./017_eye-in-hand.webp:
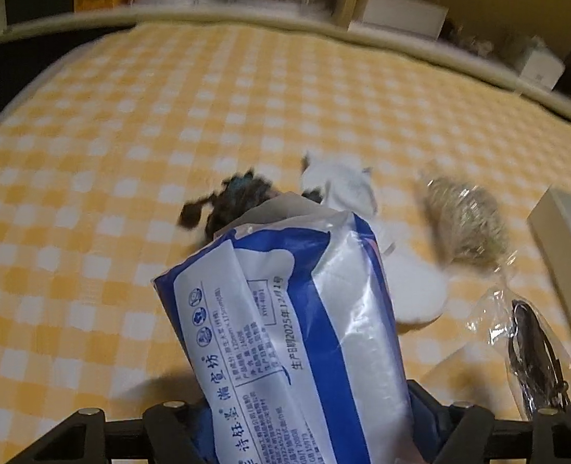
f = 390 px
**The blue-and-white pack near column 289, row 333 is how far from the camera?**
Looks like 10.5 cm.

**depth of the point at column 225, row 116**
It's about 38.3 cm away.

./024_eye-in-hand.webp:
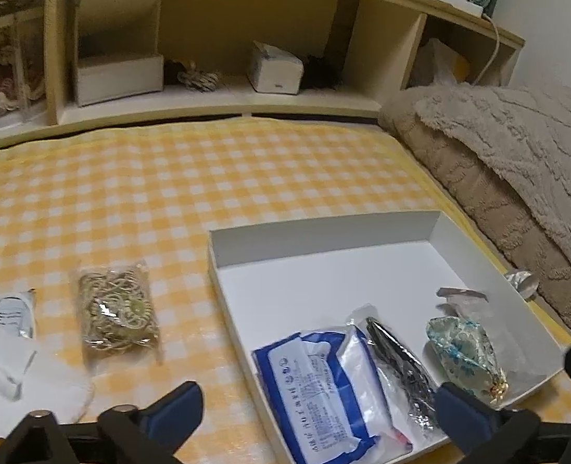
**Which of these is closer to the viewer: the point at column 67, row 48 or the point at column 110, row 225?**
The point at column 110, row 225 is nearer.

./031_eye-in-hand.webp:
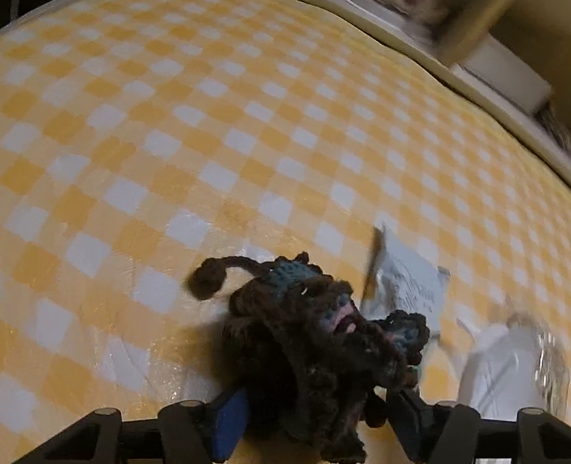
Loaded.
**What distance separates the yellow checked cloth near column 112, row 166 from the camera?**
Estimated at 19.8 cm.

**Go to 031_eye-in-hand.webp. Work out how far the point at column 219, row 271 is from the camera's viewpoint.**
About 19.1 cm from the camera.

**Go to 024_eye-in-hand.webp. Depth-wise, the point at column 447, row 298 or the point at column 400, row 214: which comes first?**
The point at column 447, row 298 is closer to the camera.

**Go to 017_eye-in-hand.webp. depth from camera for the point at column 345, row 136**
39.9 cm.

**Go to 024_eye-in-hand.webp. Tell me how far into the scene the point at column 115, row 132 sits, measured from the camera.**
Somewhere near 59.5 cm.

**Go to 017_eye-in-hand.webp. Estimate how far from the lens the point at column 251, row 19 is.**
Looks like 58.2 cm.

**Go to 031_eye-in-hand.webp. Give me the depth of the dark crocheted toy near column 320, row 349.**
11.9 cm or so.

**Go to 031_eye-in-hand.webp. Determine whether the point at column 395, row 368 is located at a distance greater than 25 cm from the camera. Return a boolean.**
false

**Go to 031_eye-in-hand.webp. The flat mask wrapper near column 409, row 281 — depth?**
About 23.5 cm.

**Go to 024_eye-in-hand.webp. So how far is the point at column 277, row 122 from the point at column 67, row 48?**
I get 43.4 cm.

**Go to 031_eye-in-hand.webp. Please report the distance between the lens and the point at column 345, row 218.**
It's 25.2 cm away.

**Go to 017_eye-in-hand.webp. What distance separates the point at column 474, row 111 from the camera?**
The camera is 52.0 cm from the point at column 474, row 111.

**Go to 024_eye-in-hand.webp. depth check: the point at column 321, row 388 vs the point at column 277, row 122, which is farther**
The point at column 277, row 122 is farther.

